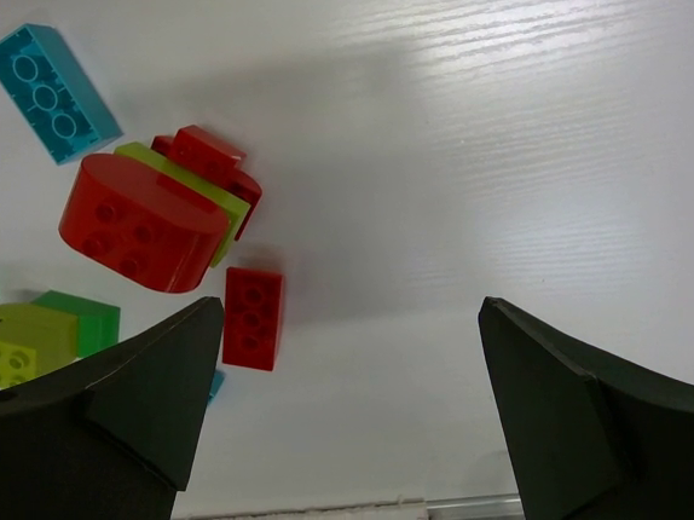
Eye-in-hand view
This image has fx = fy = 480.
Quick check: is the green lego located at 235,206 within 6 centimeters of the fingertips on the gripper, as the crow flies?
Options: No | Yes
No
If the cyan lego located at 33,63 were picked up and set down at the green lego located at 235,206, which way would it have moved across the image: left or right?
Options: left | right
right
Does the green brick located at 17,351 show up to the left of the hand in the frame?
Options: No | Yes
Yes
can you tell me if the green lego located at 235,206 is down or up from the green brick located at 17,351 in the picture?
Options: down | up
up
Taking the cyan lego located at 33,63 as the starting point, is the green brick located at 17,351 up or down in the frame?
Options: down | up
down
